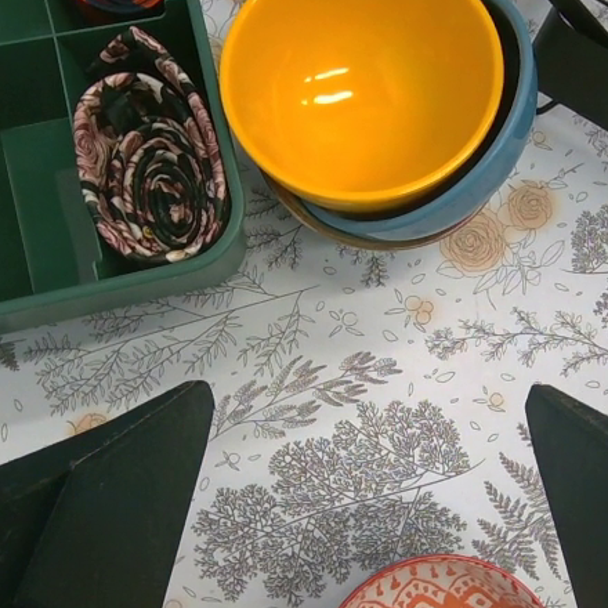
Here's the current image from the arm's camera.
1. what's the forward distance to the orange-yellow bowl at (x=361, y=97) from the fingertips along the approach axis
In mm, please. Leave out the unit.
150
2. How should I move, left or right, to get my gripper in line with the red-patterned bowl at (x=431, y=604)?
right
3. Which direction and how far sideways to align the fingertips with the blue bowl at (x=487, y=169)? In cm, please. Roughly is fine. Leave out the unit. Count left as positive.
-4
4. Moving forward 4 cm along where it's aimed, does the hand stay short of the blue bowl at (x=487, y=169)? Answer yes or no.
yes
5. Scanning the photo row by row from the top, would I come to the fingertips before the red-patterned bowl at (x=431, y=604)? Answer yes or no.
yes
